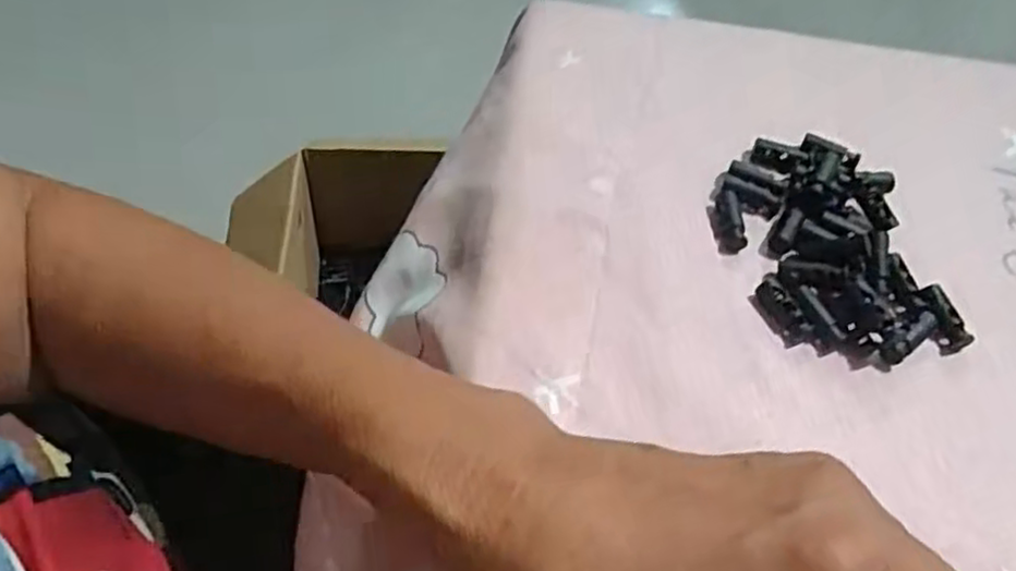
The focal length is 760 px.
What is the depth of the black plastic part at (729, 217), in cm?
29.6
